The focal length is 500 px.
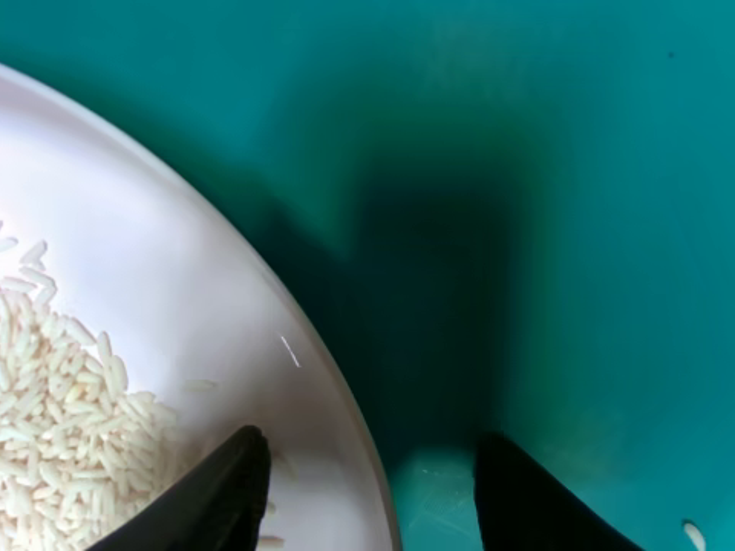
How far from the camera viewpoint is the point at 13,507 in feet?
0.319

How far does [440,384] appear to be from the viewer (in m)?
0.096

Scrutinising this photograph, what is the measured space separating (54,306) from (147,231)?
2.4cm

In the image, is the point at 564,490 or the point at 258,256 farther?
the point at 258,256

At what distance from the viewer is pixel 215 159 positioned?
0.301 feet

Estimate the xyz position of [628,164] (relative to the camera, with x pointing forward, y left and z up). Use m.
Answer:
(0.084, -0.044, 0.019)

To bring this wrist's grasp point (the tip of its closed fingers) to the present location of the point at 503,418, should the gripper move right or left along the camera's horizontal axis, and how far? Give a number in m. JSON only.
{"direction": "right", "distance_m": 0.026}

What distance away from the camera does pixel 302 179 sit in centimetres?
9.1

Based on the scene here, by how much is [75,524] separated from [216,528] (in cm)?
4.8

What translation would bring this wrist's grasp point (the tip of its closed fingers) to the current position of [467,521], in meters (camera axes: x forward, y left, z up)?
(0.006, -0.020, -0.016)

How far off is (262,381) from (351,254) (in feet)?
0.093

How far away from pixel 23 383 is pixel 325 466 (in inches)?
2.34

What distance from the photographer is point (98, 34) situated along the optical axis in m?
0.090

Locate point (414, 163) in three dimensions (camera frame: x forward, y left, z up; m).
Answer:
(0.088, -0.008, 0.020)

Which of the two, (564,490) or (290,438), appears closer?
(564,490)

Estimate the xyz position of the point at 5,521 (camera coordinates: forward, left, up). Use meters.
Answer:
(0.098, 0.071, -0.048)

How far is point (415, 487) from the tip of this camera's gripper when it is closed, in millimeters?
14

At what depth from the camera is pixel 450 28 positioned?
0.083m

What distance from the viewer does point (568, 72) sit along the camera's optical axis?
8.2cm

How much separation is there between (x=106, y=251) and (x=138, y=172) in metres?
0.016

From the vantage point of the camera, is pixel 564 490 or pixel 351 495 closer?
pixel 564 490

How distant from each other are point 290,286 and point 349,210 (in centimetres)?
1.9

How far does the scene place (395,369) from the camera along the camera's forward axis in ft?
0.316

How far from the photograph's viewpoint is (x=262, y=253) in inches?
3.73
